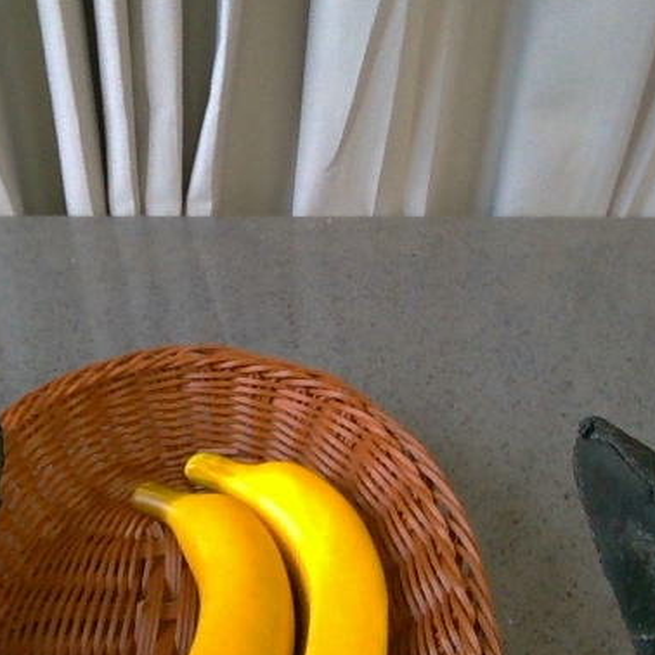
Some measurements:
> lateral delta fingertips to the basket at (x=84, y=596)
left: 7.8 centimetres
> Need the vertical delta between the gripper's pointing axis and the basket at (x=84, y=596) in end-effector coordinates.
down: 21.9 centimetres
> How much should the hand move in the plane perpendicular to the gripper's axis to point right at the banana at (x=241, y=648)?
left: 0.5 centimetres, down: 17.4 centimetres
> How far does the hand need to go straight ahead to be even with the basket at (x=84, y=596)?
about 12.7 centimetres
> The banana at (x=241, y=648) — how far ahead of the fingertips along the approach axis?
about 7.5 centimetres
